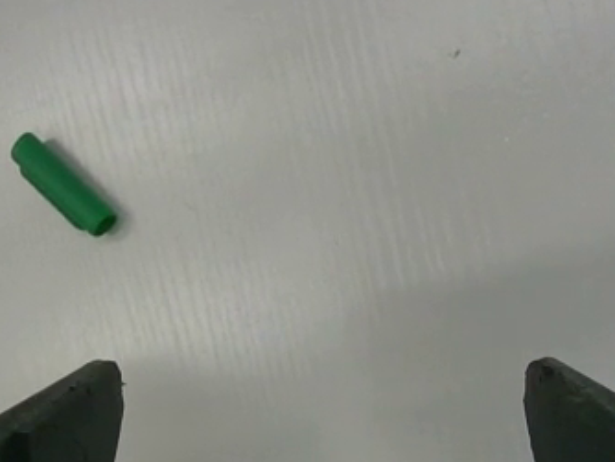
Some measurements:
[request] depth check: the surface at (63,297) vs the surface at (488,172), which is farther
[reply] The surface at (63,297)
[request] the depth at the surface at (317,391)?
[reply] 22.6 cm
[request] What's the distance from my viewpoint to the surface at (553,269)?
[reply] 20.7 cm
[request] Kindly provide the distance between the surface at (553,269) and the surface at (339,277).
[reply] 6.4 cm
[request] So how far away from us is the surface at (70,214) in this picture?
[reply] 24.4 cm
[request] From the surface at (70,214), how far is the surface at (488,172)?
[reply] 13.6 cm
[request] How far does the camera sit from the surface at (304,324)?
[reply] 22.8 cm
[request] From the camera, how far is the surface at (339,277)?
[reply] 22.5 cm
